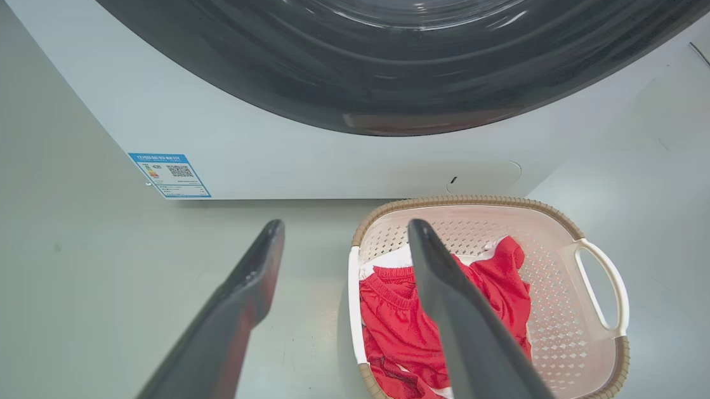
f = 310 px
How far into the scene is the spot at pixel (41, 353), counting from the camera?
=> ~36.6 centimeters
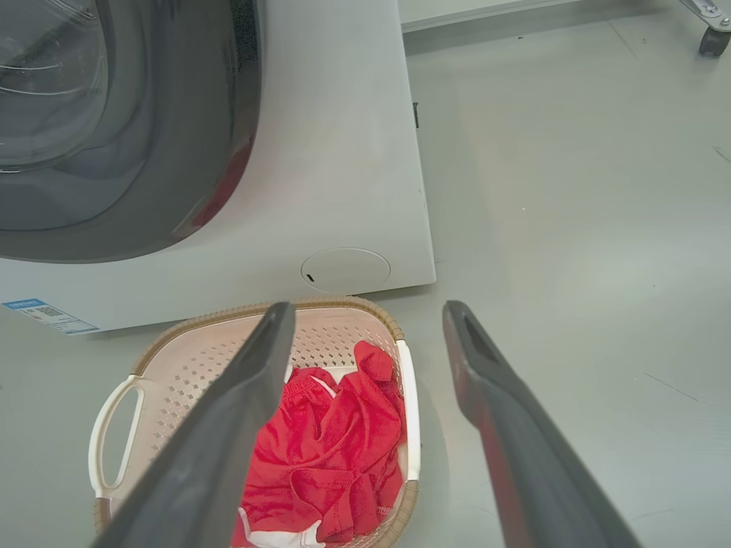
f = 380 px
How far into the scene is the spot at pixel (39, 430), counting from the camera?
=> ~57.6 centimeters
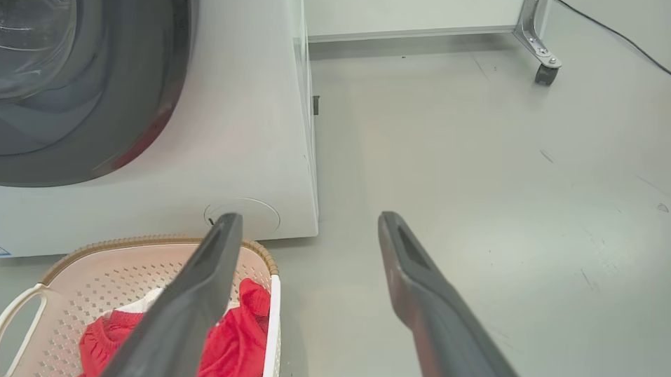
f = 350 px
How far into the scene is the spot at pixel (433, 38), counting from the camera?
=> ~106.6 centimeters
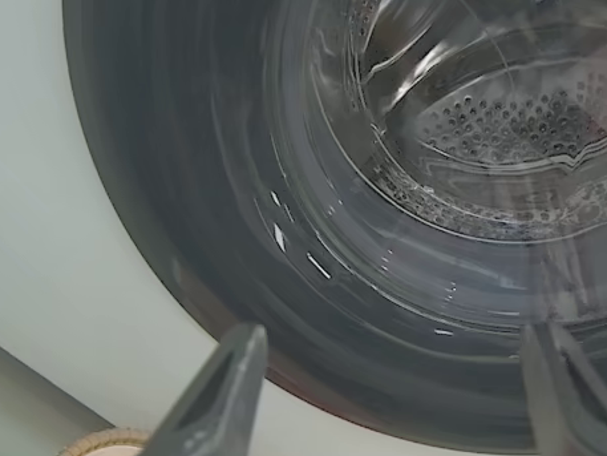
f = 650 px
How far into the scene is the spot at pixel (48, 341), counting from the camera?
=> ~52.7 centimeters
